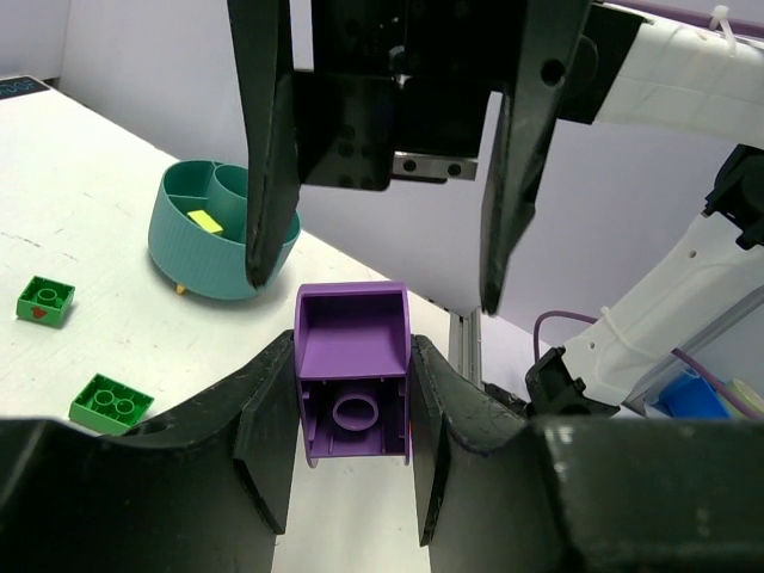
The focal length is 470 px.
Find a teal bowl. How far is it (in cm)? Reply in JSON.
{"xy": [203, 262], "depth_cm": 45.3}
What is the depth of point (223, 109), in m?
0.691
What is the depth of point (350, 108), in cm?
19.1
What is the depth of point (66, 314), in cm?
40.8
